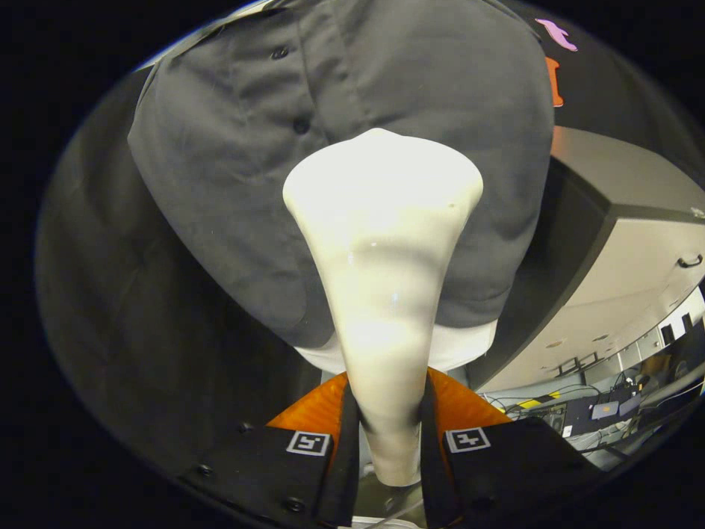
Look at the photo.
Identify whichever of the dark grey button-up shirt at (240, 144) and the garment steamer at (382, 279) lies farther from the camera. It's the dark grey button-up shirt.
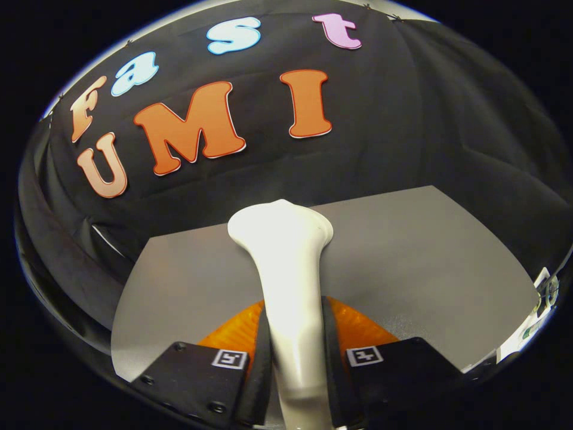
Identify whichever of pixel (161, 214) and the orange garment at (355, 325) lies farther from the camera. It's pixel (161, 214).
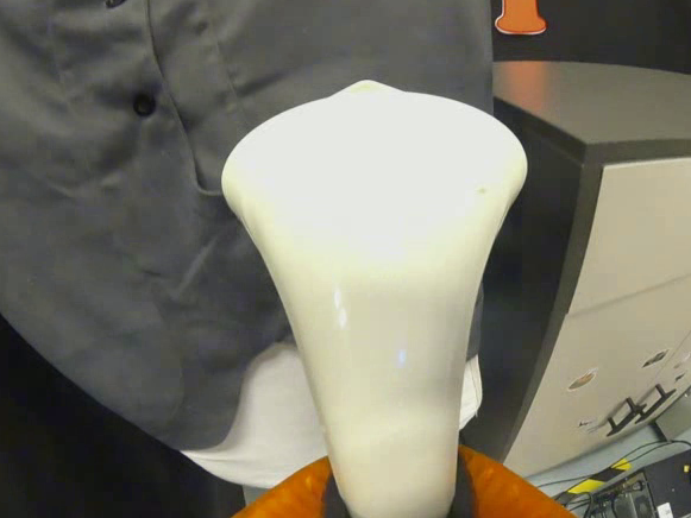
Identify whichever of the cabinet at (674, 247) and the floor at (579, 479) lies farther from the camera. It's the floor.
